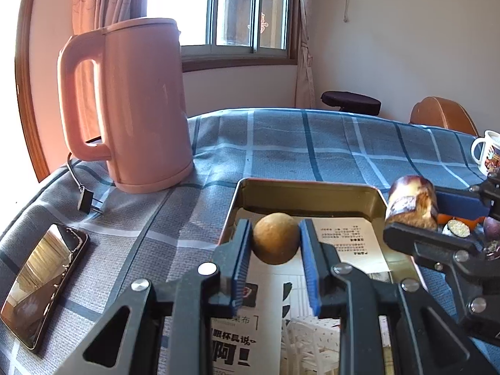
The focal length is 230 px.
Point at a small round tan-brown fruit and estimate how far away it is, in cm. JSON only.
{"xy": [275, 238], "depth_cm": 10.5}
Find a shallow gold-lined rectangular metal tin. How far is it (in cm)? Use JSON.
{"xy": [307, 191], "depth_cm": 23.7}
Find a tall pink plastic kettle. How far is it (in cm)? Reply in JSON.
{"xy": [134, 101], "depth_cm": 22.9}
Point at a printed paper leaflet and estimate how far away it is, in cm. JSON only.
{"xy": [351, 241], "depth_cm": 21.6}
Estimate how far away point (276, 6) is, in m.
1.850
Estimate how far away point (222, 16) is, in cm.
127.9
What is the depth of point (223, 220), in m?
0.239
